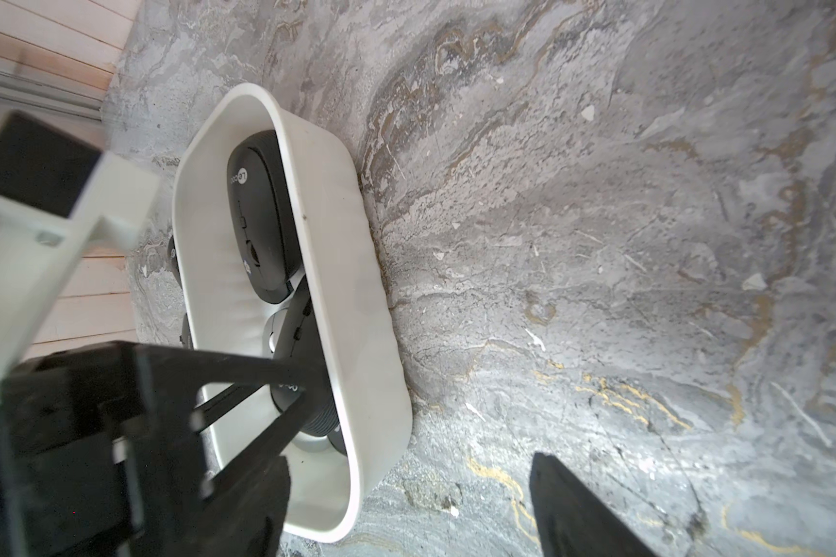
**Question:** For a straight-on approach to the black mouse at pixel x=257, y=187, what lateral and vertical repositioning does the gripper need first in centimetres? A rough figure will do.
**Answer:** left by 10, up by 5

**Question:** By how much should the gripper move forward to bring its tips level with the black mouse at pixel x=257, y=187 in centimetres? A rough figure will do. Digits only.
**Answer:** 14

